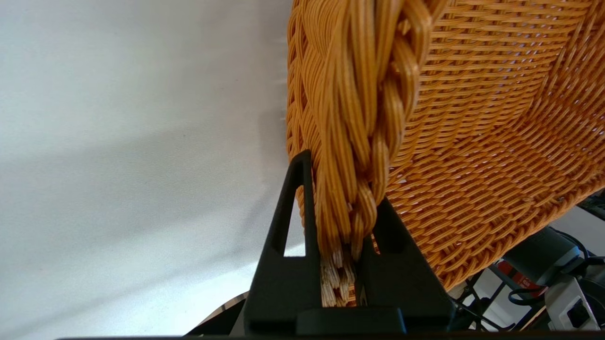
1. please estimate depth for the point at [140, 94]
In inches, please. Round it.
5 inches
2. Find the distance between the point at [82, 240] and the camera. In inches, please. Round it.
6 inches
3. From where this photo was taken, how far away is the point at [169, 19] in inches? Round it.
5 inches
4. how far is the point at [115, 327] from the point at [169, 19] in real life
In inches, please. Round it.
7 inches
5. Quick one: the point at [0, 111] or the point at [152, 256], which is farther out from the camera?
the point at [152, 256]
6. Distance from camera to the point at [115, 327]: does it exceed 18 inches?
no
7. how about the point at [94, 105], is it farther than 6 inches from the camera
no
